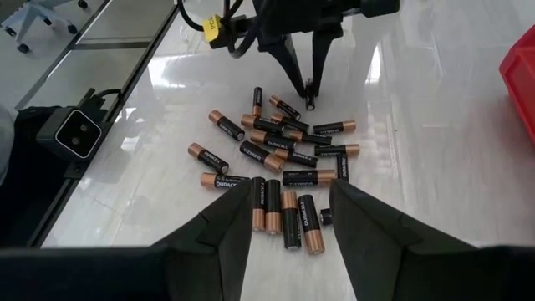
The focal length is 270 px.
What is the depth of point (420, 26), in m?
0.357
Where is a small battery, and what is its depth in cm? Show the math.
Location: (288, 197)
Opposite edges: (287, 190), (293, 249)
Span in the image = √((293 - 287)² + (249 - 190)²) = 59 px
True span ≈ 4.9 cm
Distance = focal length × true span / span in the image = 270 × 4.9 / 59 = 22.4 cm
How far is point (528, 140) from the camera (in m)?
0.246
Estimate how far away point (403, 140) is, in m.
0.266
